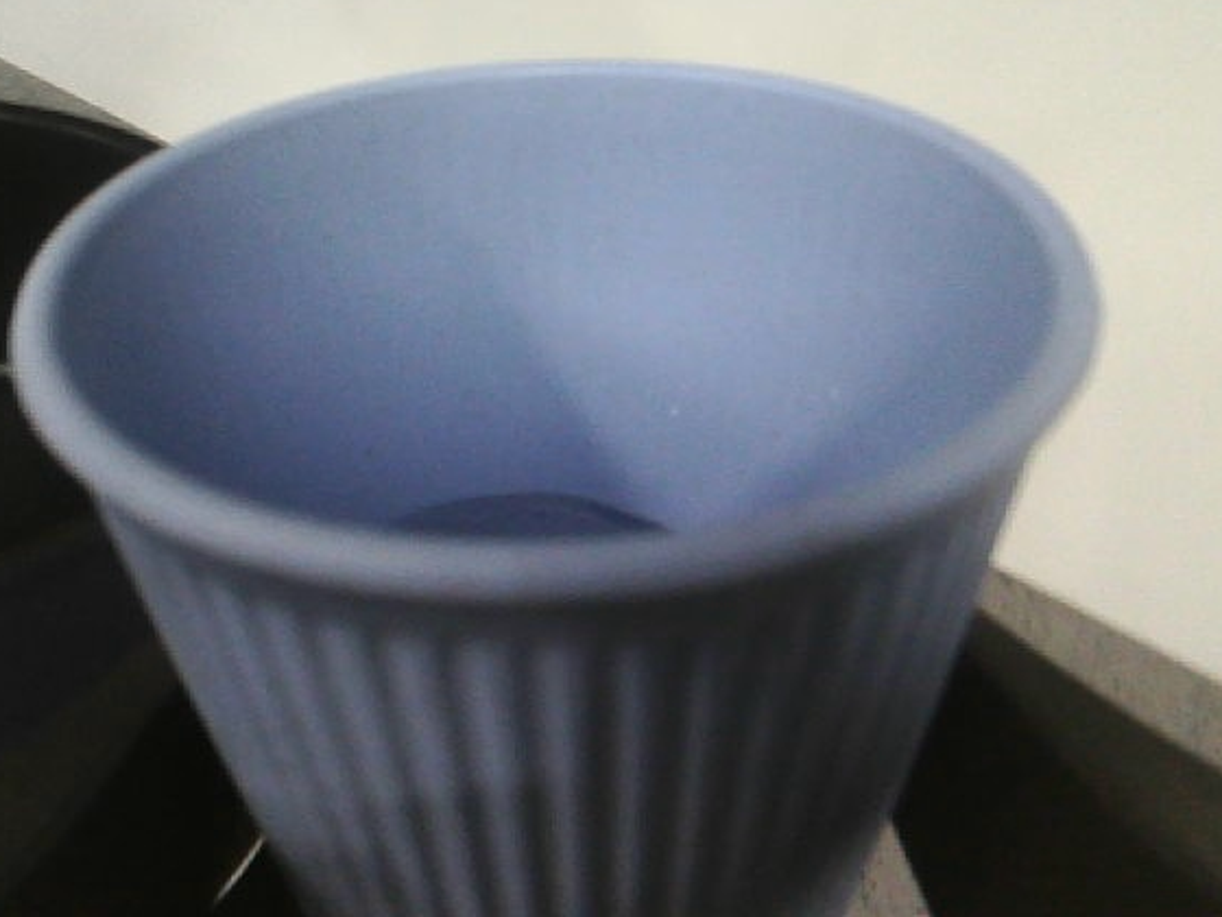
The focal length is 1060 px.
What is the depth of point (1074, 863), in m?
0.078
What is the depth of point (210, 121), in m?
0.551
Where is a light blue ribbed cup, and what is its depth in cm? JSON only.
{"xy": [753, 315], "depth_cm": 12.3}
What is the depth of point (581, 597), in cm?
5.5
